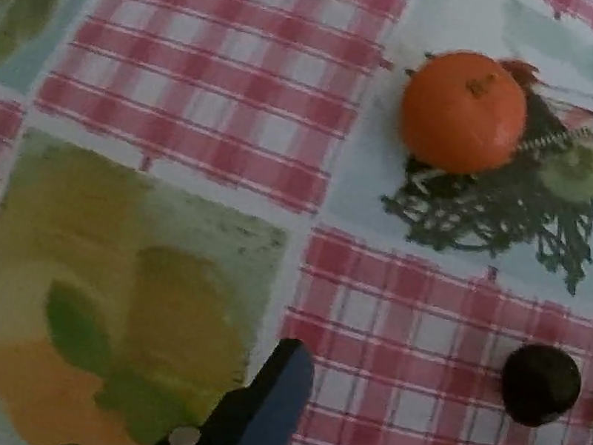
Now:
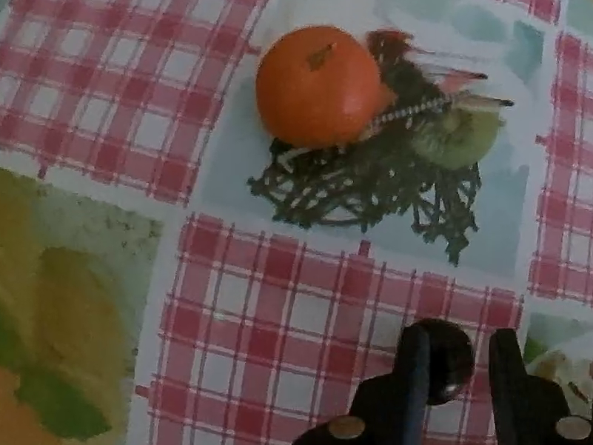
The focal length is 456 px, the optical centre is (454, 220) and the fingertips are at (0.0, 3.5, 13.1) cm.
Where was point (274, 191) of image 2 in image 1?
[408, 210]
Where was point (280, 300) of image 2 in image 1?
[408, 320]
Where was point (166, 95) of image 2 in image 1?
[294, 99]
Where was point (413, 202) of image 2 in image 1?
[538, 232]
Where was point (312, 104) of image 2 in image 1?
[471, 132]
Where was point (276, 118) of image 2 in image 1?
[428, 140]
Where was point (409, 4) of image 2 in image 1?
[534, 37]
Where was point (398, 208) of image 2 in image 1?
[525, 237]
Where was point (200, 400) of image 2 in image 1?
[314, 416]
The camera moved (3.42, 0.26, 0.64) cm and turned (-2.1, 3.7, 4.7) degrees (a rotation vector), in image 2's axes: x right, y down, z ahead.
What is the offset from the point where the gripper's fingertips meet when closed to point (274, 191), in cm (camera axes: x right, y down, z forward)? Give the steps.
In image 1: (408, 210)
Lens distortion: too large to triangulate
Estimated depth ≈ 14.2 cm
Right of the camera ≈ -5.9 cm
Down from the camera ≈ -1.0 cm
Offset = (right, down, depth) - fingertips = (-5.9, -1.0, 14.2) - (0.0, 3.5, 13.1) = (-5.9, -4.5, 1.1) cm
If I closed now, would that point be between the fingertips? no
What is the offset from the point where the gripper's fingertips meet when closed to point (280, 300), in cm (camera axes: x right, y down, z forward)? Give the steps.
In image 1: (408, 320)
Lens distortion: too large to triangulate
Estimated depth ≈ 13.6 cm
Right of the camera ≈ -5.5 cm
Down from the camera ≈ 2.6 cm
Offset = (right, down, depth) - fingertips = (-5.5, 2.6, 13.6) - (0.0, 3.5, 13.1) = (-5.5, -0.9, 0.5) cm
If I closed now, would that point be between the fingertips? no
